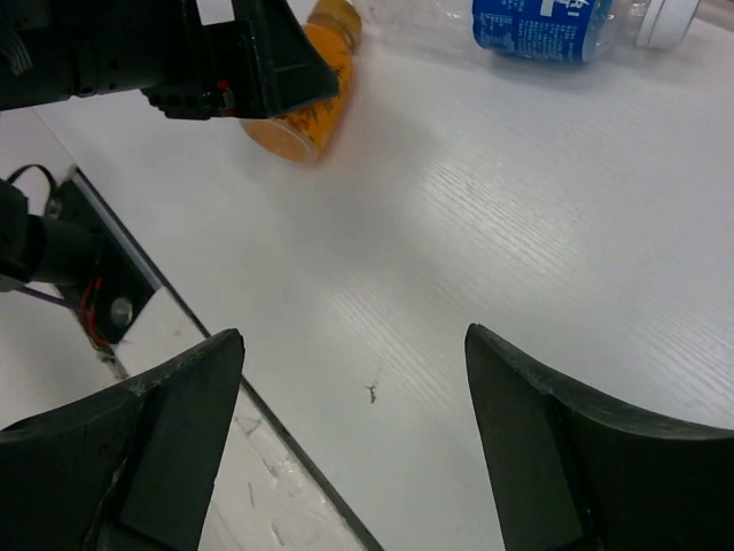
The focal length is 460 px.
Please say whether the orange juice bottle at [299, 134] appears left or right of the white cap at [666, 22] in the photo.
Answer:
left
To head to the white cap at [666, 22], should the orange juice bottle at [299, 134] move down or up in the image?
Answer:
up
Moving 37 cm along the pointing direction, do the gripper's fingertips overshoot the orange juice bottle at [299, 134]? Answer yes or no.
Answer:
yes
